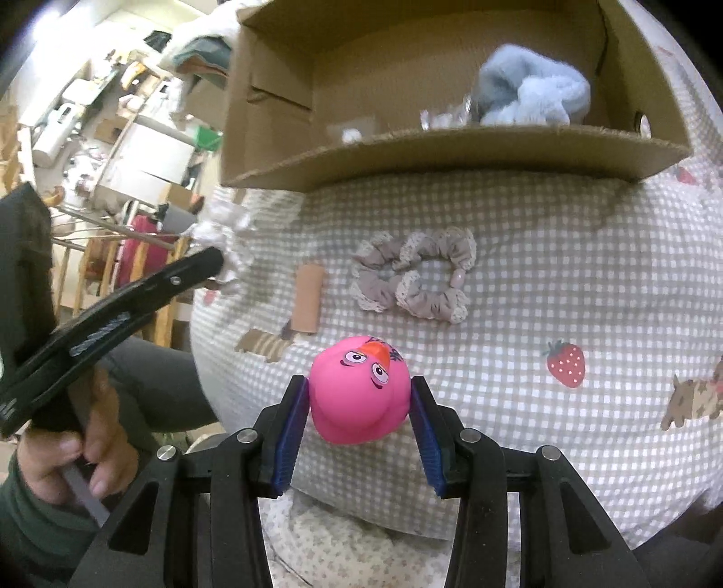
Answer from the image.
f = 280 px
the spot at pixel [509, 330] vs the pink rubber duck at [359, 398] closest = The pink rubber duck at [359, 398]
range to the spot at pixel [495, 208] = 137mm
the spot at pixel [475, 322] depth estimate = 145mm
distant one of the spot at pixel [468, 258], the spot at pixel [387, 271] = The spot at pixel [387, 271]
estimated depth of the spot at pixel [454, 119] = 154mm
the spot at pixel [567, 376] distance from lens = 110mm
